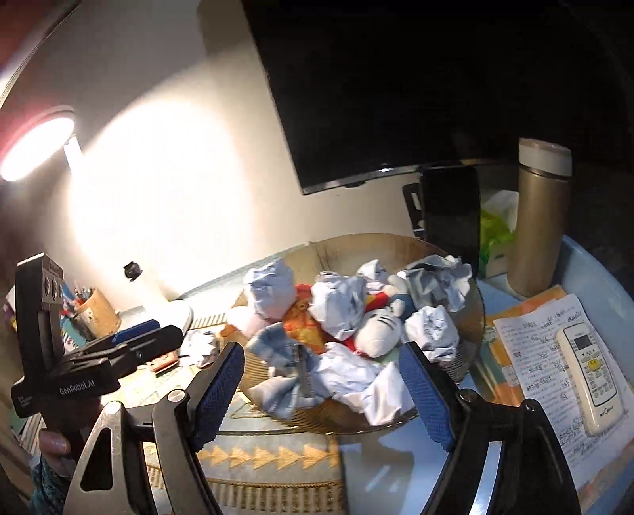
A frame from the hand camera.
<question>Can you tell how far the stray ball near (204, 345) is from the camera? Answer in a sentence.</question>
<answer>From the lens, the stray ball near (204, 345) is about 11.8 in away.</answer>
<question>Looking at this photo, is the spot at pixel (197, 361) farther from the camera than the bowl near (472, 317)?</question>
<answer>yes</answer>
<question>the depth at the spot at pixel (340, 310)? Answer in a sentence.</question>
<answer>The range from the camera to the spot at pixel (340, 310) is 8.4 in.</answer>
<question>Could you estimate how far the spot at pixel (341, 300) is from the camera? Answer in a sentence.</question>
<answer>The spot at pixel (341, 300) is at a depth of 8.5 in.</answer>
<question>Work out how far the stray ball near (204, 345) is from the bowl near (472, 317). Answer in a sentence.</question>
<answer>Taking depth into account, the stray ball near (204, 345) and the bowl near (472, 317) are 12.7 in apart.</answer>
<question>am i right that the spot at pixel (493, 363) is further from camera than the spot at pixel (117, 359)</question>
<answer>yes</answer>
